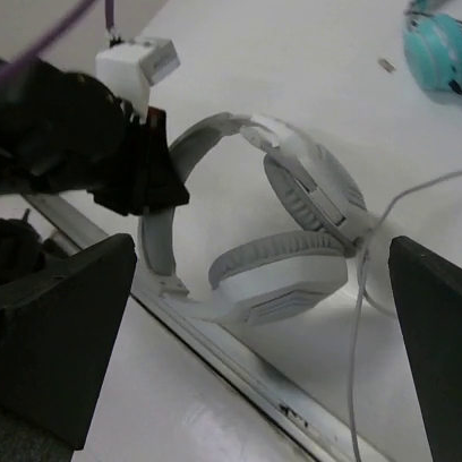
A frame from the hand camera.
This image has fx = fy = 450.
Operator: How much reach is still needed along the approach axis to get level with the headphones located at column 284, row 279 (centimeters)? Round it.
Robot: ~8 centimeters
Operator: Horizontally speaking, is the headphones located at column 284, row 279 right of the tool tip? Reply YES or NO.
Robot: YES
